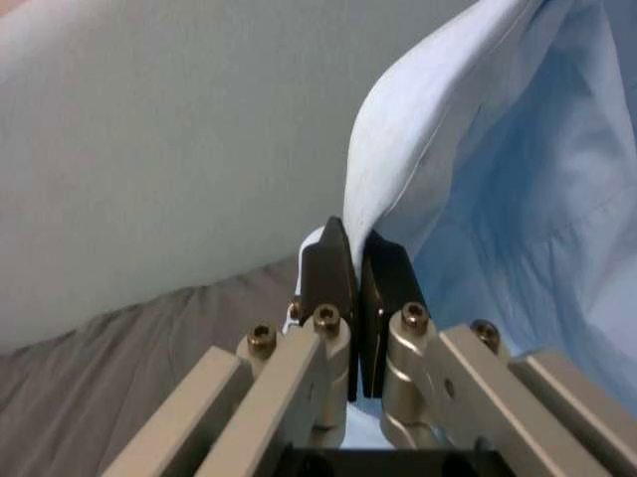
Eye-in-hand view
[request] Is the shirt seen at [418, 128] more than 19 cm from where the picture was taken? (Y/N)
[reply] N
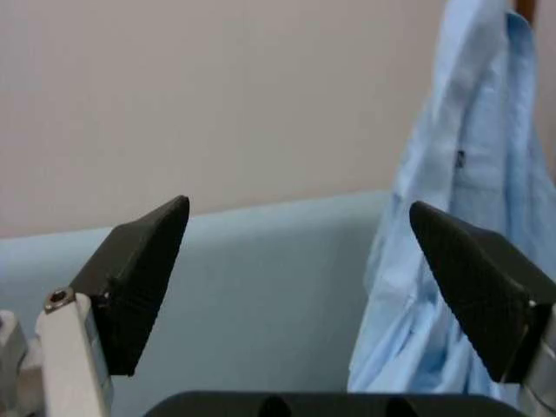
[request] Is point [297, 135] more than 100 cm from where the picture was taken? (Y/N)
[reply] N
